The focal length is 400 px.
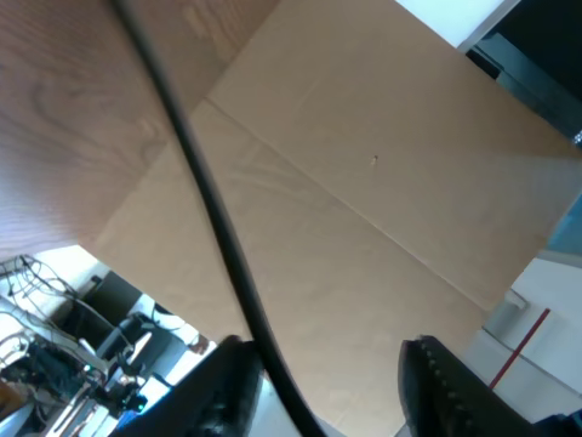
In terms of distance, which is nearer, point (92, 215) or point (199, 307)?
point (92, 215)

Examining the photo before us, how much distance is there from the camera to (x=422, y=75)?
0.807 m

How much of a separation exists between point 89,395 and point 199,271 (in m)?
1.890

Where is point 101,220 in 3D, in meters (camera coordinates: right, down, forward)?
(-0.380, 0.004, 0.837)

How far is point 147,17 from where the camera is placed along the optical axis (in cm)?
51.5

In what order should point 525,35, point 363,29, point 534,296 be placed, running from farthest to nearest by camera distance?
1. point 534,296
2. point 363,29
3. point 525,35

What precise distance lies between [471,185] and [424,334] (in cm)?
33.7

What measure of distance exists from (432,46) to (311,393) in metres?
0.789

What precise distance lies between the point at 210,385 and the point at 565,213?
0.946 meters

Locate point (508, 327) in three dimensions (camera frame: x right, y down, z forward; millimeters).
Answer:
(1649, 825, 2816)

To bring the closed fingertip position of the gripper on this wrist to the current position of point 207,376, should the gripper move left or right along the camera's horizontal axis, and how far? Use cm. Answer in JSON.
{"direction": "left", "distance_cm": 2.4}

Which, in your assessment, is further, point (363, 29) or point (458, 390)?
point (363, 29)

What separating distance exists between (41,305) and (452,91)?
9.958 ft

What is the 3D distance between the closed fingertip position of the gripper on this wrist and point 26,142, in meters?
0.527

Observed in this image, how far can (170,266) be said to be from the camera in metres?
0.865

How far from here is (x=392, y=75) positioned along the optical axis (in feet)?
2.663

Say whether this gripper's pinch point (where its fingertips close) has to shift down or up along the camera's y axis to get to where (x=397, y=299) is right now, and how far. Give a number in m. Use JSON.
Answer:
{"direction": "down", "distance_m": 0.140}

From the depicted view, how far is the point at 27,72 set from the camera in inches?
16.77

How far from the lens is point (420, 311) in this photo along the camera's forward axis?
82.5cm

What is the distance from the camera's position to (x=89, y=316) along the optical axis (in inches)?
117.92

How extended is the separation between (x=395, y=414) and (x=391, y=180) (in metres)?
0.513

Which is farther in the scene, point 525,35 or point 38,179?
point 525,35

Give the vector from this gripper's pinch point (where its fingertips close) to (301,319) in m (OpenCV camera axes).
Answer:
(0.015, 0.183, 0.752)

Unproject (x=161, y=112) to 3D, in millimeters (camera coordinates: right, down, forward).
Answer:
(-228, -189, 730)

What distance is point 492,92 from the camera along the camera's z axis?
0.796 metres

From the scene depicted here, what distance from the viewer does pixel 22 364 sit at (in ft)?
8.414

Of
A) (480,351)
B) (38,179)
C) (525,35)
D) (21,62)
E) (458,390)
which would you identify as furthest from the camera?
(480,351)
